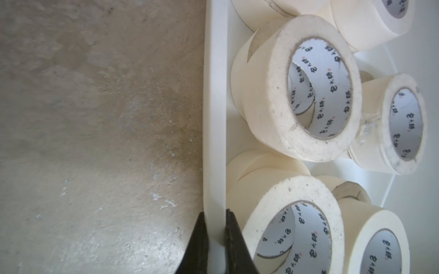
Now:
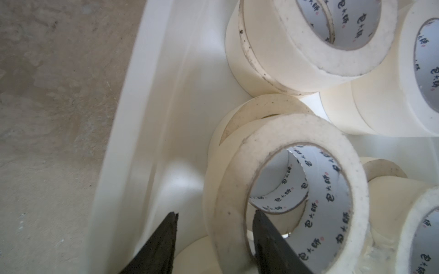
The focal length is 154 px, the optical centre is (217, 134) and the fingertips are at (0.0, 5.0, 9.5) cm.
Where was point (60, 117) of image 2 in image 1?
[108, 94]
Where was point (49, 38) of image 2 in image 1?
[105, 22]
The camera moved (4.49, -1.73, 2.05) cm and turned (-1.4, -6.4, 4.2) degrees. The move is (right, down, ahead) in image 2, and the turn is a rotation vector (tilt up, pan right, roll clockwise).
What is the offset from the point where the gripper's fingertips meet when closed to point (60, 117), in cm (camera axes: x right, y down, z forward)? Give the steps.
Same point in image 1: (108, 94)
Lens distortion: small
Corrected for the turn = (108, 94) rotated by (1.4, 6.4, -4.2) degrees = (129, 100)
Shift in x = 129 - 60 = 69 px
Pixels from centre = 129 - 217 = -88 px
Depth = (focal length · move right - pixels from centre · move ahead) / shift = (154 · 4.49 - (-88) · 2.05) / 69 = (691.46 - (-180.4)) / 69 = 871.86 / 69 = 12.6 cm
Right of the camera = (x - centre x) · depth / focal length = (60 - 217) · 12.6 / 154 = -12.8 cm
Down from the camera = (y - centre y) · depth / focal length = (117 - 134) · 12.6 / 154 = -1.4 cm
From the fingertips = (right, down, depth) - fingertips = (-12.8, -1.4, 12.6) - (0.0, 5.0, 9.5) = (-12.8, -6.4, 3.1) cm
If I closed now, would that point be between the fingertips? no
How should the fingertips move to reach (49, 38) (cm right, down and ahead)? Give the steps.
Same point in image 1: (105, 22)
Lens distortion: small
Corrected for the turn = (105, 22) rotated by (1.4, 6.4, -4.2) degrees = (120, 32)
Shift in x = 120 - 49 = 71 px
Pixels from centre = 120 - 217 = -97 px
Depth = (focal length · move right - pixels from centre · move ahead) / shift = (154 · 4.49 - (-97) · 2.05) / 71 = (691.46 - (-198.85)) / 71 = 890.31 / 71 = 12.5 cm
Right of the camera ≈ -13.7 cm
Down from the camera ≈ -7.3 cm
From the fingertips = (right, down, depth) - fingertips = (-13.7, -7.3, 12.5) - (0.0, 5.0, 9.5) = (-13.7, -12.3, 3.0) cm
If I closed now, would that point be between the fingertips? no
